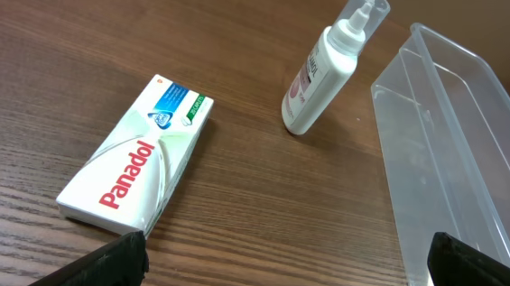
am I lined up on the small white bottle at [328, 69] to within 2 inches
yes

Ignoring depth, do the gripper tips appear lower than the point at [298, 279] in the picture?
no

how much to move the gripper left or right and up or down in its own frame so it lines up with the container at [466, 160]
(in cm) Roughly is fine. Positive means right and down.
(14, 4)

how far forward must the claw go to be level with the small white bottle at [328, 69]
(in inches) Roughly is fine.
7

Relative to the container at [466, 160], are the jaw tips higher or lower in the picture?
lower

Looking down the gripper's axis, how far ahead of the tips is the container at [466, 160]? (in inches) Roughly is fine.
5

